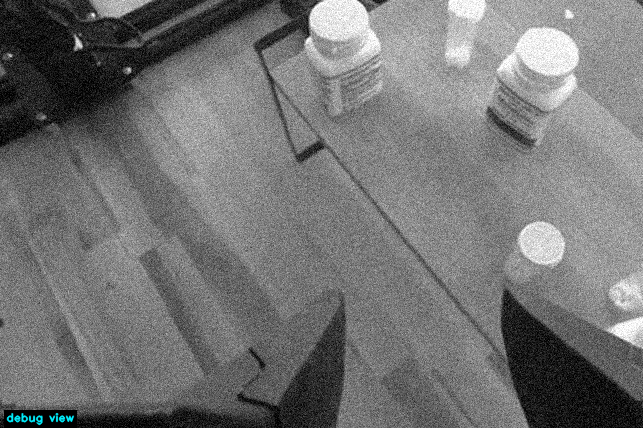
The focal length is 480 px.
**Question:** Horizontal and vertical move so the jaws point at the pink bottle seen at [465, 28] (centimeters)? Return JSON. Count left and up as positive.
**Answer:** {"left_cm": -4.9, "up_cm": 7.0}

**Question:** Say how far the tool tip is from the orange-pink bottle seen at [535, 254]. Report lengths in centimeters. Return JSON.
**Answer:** {"answer_cm": 18.2}

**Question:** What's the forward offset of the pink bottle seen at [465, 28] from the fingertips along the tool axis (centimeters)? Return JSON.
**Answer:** {"answer_cm": 28.7}

